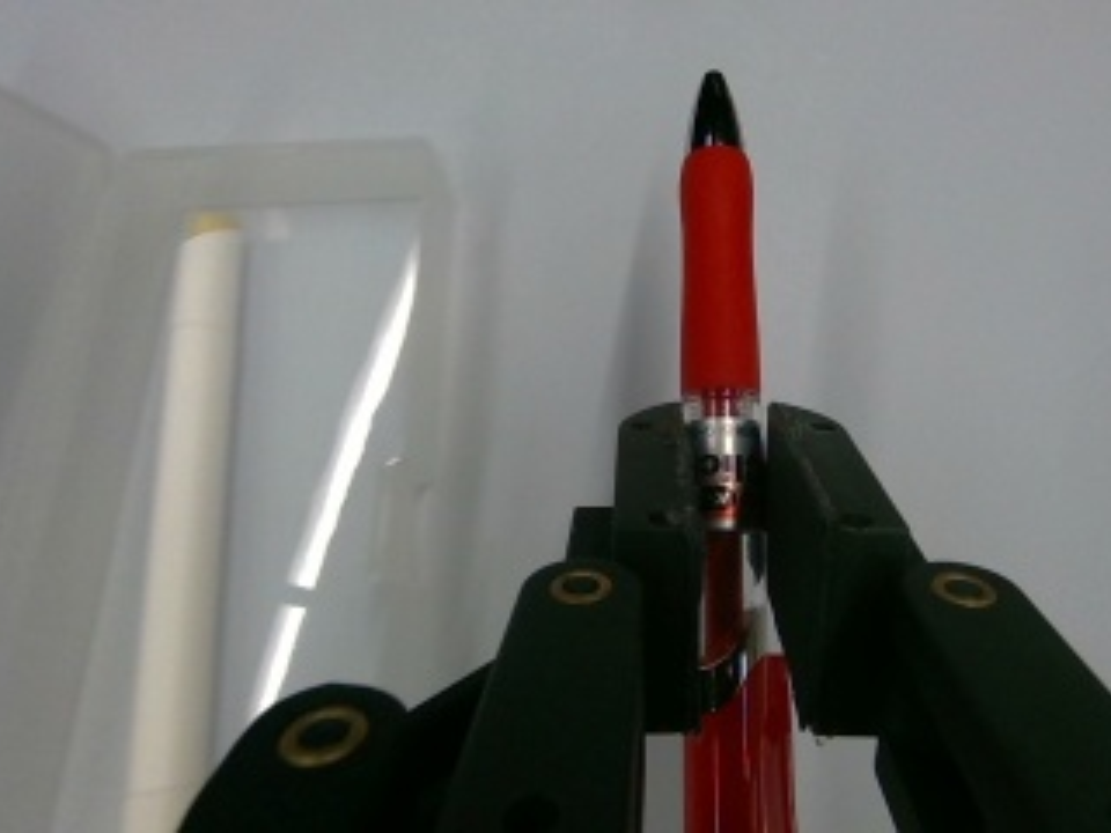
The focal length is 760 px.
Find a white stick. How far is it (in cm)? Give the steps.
Location: (185, 522)
Opposite edges: (150, 521), (219, 527)
Size in the image = √((219 - 150)² + (527 - 521)²) = 69 px
Physical size ≈ 1.3 cm
Distance from the camera = focal length · physical size / size in the image = 760 · 1.3 / 69 = 14.3 cm
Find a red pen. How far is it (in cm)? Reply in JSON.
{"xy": [737, 751], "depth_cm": 8.3}
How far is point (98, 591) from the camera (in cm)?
15.6
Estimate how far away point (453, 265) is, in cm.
17.6
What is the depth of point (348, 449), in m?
0.163
